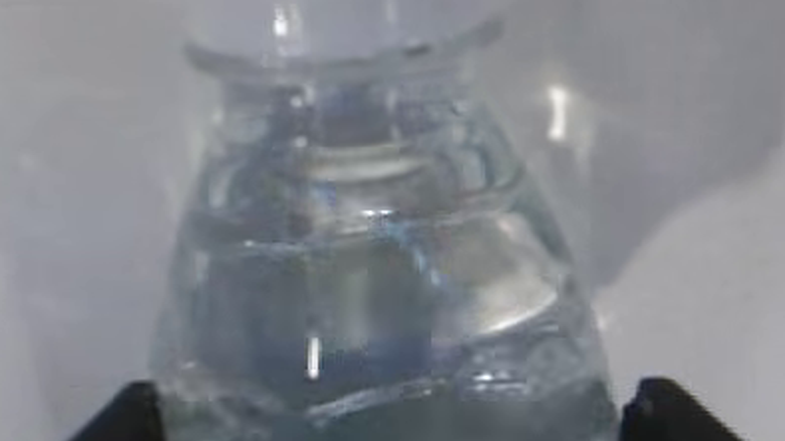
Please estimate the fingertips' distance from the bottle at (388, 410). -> That's about 0.2cm.
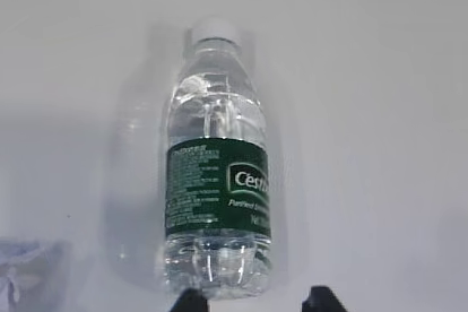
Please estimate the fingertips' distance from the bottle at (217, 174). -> That's about 18.5cm.
